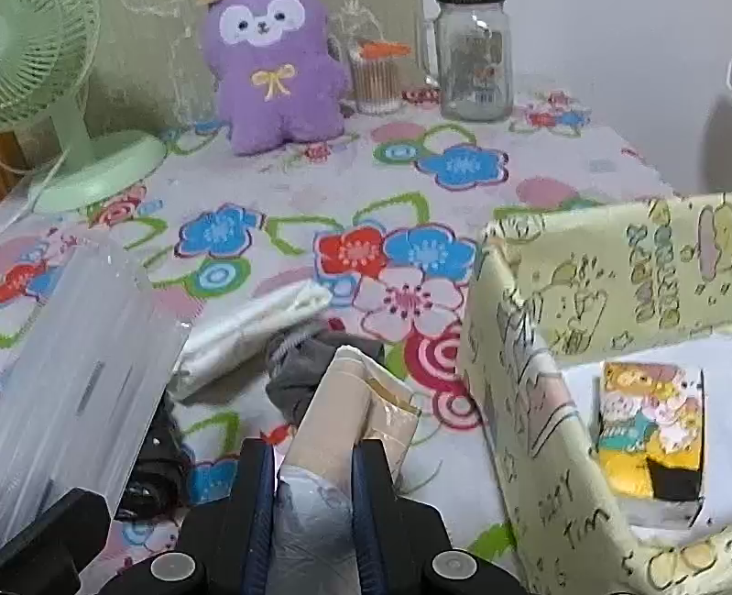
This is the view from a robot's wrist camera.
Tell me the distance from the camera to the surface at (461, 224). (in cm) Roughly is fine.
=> ~41 centimetres
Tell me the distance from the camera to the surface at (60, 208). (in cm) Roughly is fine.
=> ~53 centimetres
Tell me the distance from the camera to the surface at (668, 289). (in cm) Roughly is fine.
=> ~25 centimetres
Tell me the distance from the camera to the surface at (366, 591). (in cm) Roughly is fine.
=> ~8 centimetres
